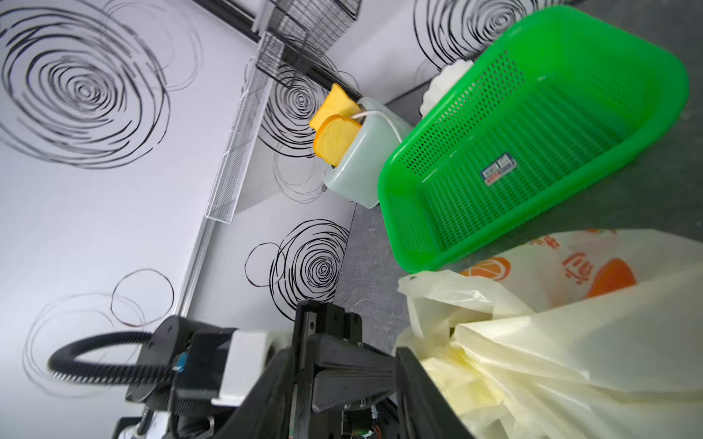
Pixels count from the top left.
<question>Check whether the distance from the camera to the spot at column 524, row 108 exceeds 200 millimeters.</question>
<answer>Yes</answer>
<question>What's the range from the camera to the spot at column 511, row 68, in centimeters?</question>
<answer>The spot at column 511, row 68 sits about 40.6 centimeters away.</answer>
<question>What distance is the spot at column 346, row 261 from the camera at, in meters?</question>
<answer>0.748 meters, roughly.</answer>
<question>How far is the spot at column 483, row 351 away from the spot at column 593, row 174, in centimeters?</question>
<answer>Around 24.7 centimeters, point to point.</answer>
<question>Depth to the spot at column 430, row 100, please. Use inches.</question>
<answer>22.8 inches or so.</answer>
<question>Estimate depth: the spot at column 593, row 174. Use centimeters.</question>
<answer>About 25.8 centimeters.</answer>
